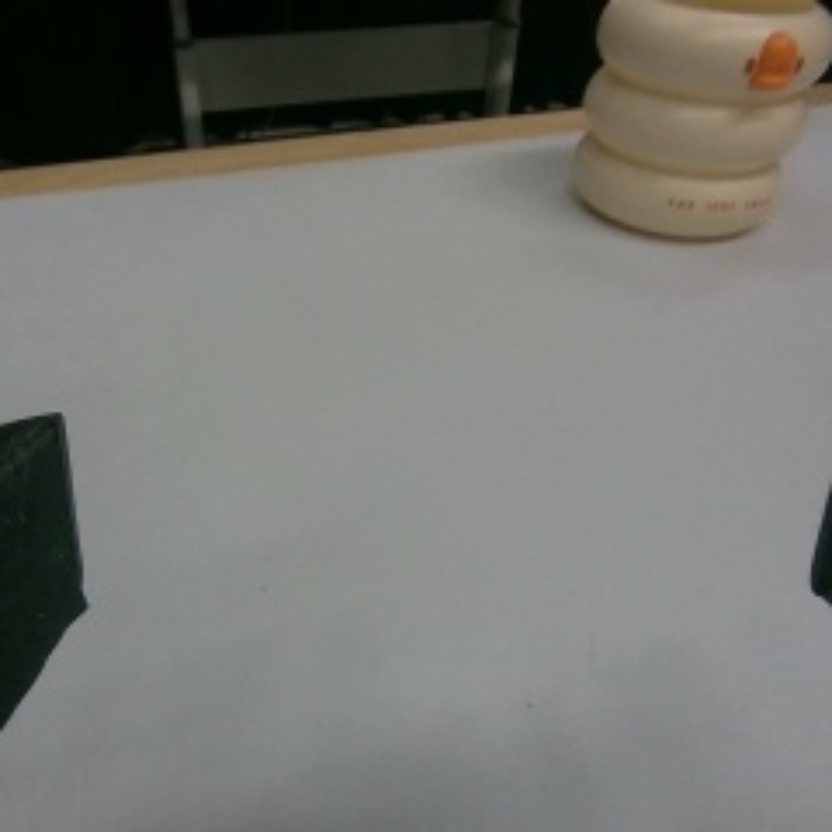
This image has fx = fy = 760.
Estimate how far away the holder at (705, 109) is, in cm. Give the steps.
True size ≈ 9.4 cm
Edge pixels: (587, 119), (802, 119)
Size in pixels = 802 − 587 = 215 px
Distance from the camera = focal length × true size / size in pixels = 760 × 9.4 / 215 = 33.2 cm
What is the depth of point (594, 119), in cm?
36.7
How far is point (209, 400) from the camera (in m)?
0.270
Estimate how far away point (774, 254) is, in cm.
36.5
